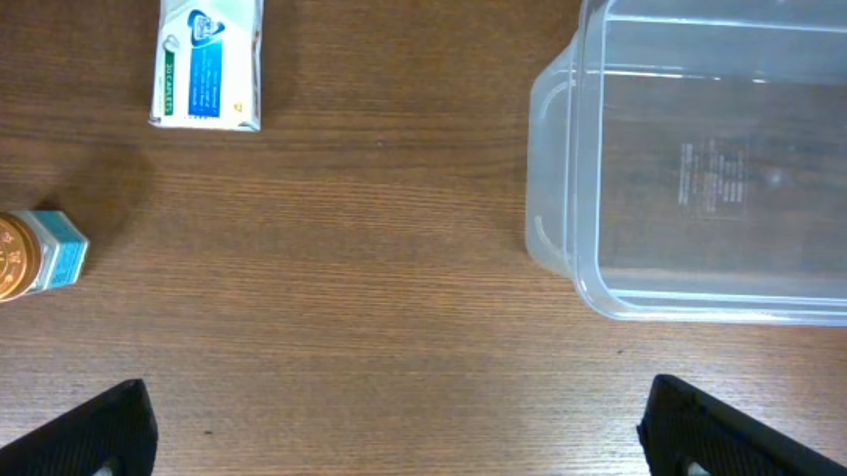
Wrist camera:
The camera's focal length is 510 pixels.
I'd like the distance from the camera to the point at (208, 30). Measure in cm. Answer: 24.0 centimetres
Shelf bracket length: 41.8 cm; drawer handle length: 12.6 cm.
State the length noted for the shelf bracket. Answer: 41.8 cm
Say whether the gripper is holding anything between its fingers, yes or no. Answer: No, nothing is held.
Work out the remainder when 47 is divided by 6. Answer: 5
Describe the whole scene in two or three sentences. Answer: A brown wood-grain surface is seen from above, with a clear plastic bin on the right. A small white, blue and green carton lies at the top left, and a small container with a copper-gold lid is at the left edge. Two dark gripper fingertips poke in at the bottom corners.
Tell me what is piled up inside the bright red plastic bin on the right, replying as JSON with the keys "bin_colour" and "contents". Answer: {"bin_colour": "clear, not red", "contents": "nothing, it looks empty"}
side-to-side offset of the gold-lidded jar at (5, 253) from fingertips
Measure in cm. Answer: left: 17.1 centimetres
